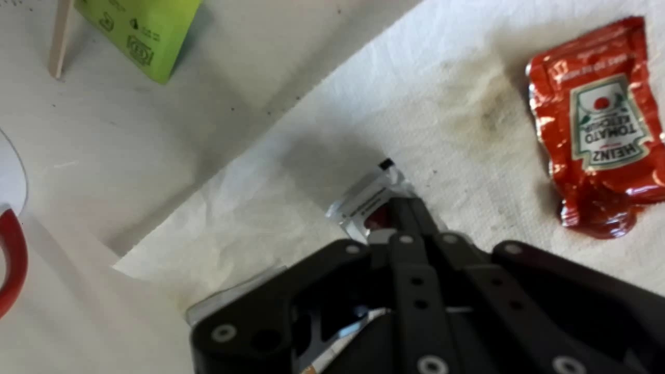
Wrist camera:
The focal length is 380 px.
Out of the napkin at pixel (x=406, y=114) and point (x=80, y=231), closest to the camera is the napkin at pixel (x=406, y=114).
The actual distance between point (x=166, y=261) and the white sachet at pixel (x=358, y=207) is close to 10.6 cm.
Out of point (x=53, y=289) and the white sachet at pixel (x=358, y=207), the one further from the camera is point (x=53, y=289).
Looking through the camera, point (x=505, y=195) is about 16.0 cm away.
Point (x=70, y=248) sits 21.6 cm from the camera.
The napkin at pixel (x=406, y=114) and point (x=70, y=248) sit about 19.9 cm from each other.
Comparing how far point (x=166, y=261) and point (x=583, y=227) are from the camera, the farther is point (x=166, y=261).
